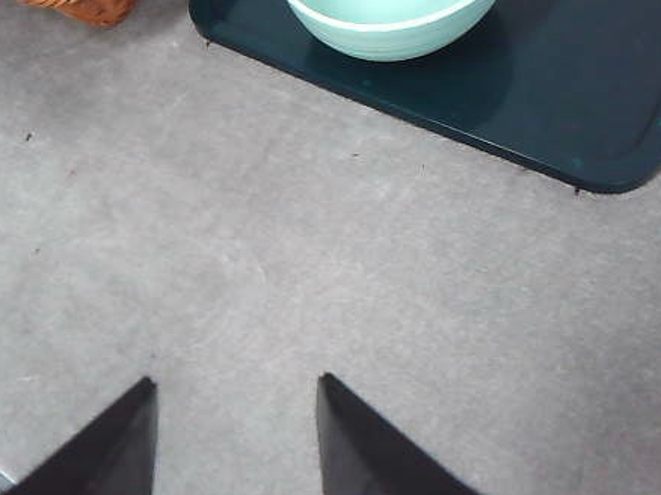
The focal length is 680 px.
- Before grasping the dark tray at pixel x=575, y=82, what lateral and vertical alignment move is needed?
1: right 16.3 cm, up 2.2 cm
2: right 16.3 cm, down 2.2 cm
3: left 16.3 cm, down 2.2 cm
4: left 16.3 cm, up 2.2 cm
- 1
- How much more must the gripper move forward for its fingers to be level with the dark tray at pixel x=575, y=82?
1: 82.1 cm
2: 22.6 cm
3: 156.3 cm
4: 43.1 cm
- 2
